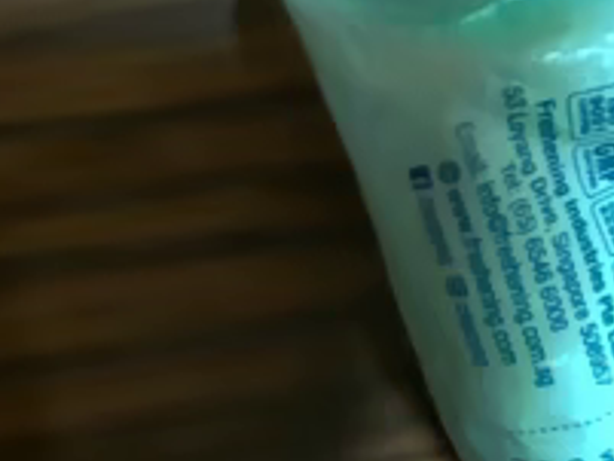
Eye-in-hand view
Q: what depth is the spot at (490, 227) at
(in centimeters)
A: It's 8.5 centimeters away.
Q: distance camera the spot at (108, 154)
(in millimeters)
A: I'd say 89 millimeters.
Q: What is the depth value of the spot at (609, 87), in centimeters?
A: Depth: 8.3 centimeters.
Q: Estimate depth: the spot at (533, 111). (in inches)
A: Roughly 3.2 inches.
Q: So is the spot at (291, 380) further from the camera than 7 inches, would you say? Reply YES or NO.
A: NO
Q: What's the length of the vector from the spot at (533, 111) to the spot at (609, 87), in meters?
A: Close to 0.007 meters.
